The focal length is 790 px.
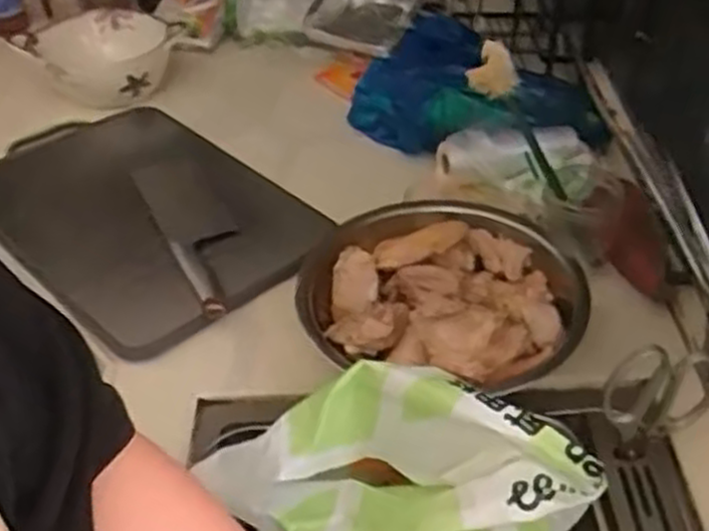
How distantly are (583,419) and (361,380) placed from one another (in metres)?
0.25

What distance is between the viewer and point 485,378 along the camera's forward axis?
2.283 feet

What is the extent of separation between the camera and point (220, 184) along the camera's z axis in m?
1.03

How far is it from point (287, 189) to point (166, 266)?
177mm

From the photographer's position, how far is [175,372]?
0.80 m

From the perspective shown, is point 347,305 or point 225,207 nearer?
point 347,305

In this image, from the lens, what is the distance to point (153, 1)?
1392mm

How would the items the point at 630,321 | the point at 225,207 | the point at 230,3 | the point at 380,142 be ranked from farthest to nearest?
1. the point at 230,3
2. the point at 380,142
3. the point at 225,207
4. the point at 630,321

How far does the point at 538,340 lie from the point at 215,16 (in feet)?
2.70

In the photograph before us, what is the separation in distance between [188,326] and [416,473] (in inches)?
12.16

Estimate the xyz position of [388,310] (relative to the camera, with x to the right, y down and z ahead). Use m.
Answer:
(0.032, 0.041, 0.719)

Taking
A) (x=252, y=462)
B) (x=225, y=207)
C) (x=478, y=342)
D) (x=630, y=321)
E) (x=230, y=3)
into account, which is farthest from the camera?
(x=230, y=3)

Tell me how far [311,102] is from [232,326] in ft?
1.50

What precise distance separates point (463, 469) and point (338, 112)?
670 mm

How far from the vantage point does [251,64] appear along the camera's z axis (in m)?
1.24

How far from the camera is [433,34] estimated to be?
1.05m

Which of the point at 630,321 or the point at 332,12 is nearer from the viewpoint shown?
the point at 630,321

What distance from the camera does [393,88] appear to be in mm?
1066

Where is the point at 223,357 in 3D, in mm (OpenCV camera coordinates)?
(-130, 93, 810)

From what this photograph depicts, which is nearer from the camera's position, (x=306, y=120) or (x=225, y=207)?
(x=225, y=207)

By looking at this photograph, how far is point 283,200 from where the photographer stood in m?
0.99

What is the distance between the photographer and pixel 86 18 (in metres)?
1.16

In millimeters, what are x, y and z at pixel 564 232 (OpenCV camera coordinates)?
(236, -37, 875)
